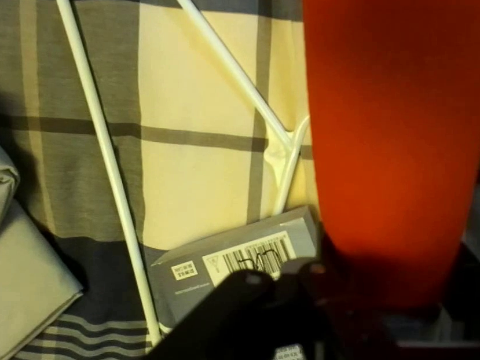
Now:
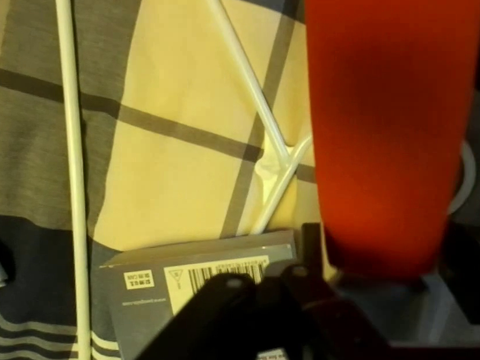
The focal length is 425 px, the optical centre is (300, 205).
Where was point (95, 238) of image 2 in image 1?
[145, 243]
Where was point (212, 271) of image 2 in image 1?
[242, 252]
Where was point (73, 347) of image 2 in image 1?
[147, 338]
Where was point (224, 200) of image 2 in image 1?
[243, 190]
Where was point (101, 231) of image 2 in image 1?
[148, 236]
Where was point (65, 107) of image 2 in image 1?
[97, 137]
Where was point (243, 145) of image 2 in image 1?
[249, 139]
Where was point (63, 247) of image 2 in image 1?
[122, 255]
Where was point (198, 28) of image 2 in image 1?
[190, 45]
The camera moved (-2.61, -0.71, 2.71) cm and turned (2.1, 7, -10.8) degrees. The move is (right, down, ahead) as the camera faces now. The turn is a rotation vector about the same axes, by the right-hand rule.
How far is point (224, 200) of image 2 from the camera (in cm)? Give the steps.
In image 1: (243, 190)
Lens distortion: small
Corrected for the turn = (243, 190) rotated by (-2.1, -7, 10.8) degrees = (192, 190)
Shift in x = 192 - 224 = -32 px
Pixels from centre = 192 - 300 = -108 px
Depth = (focal length × move right - pixels from centre × move ahead) / shift = (425 × (-2.61) - (-108) × 2.71) / (-32) = (-1109.25 - (-292.68)) / (-32) = -816.57 / (-32) = 25.5 cm
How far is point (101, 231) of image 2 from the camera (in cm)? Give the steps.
In image 1: (148, 236)
Lens distortion: small
Corrected for the turn = (148, 236) rotated by (-2.1, -7, 10.8) degrees = (81, 218)
Shift in x = 81 - 101 = -20 px
Pixels from centre = 81 - 300 = -219 px
Depth = (focal length × move right - pixels from centre × move ahead) / shift = (425 × (-2.61) - (-219) × 2.71) / (-20) = (-1109.25 - (-593.49)) / (-20) = -515.76 / (-20) = 25.8 cm
